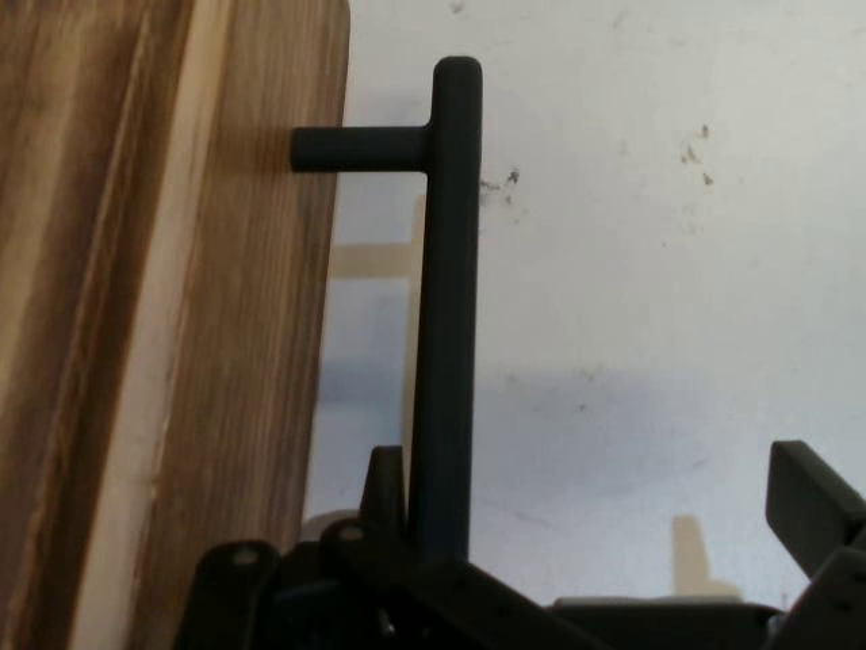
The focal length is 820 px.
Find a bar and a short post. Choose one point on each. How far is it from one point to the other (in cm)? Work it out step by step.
Bar: pixel (447, 297), depth ≈ 20.8 cm
Short post: pixel (353, 148), depth ≈ 23.7 cm
Gap in the image plane ≈ 5.1 cm
Depth gap = 23.7 − 20.8 = 2.9 cm
Total distance = √(gap in the image plane² + depth gap²) = √(5.1² + 2.9²) = 5.9 cm
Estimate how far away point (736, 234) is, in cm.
28.1
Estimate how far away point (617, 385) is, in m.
0.267
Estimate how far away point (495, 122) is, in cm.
31.0
